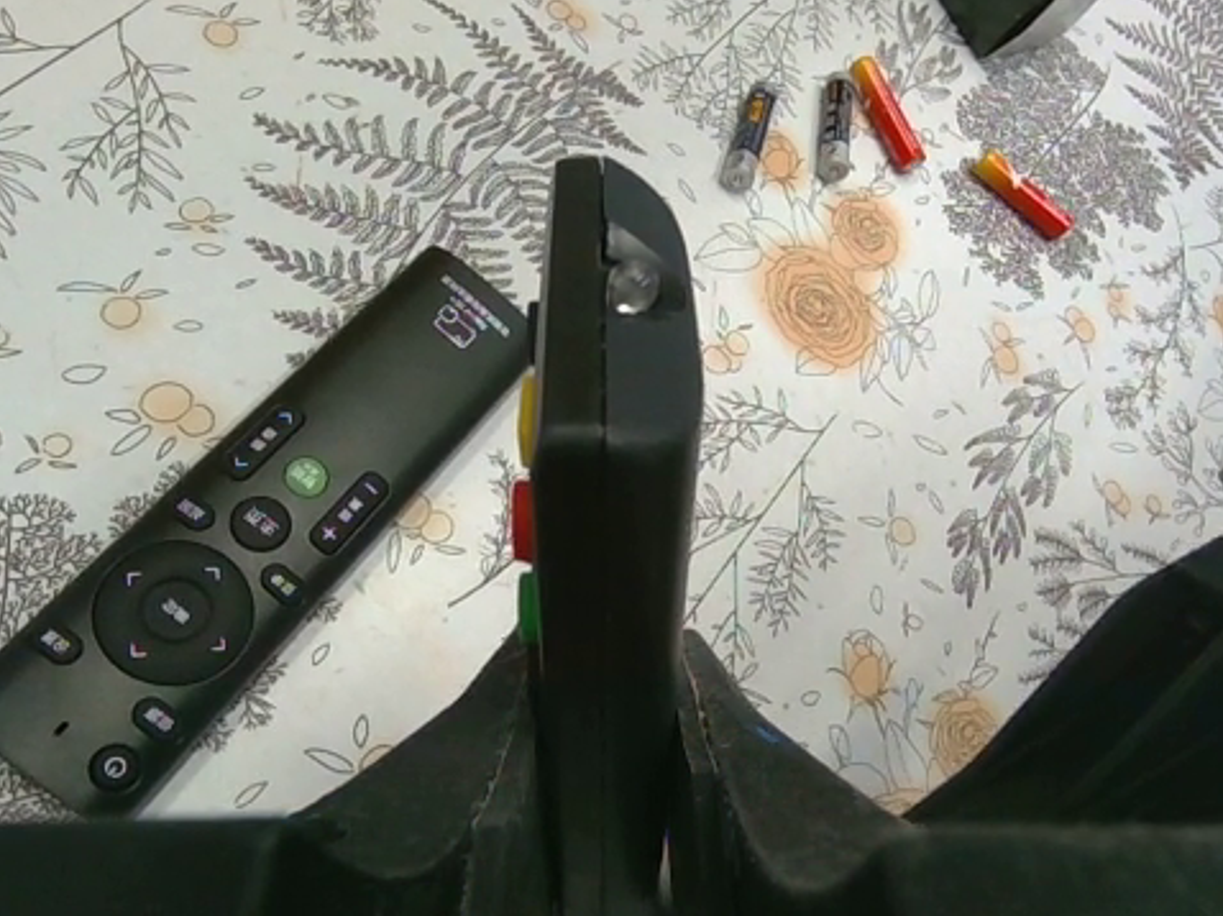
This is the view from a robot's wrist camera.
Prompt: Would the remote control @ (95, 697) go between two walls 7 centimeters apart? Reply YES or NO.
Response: YES

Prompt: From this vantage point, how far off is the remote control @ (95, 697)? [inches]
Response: ~7.5 inches

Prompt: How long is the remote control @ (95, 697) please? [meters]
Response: ~0.148 meters

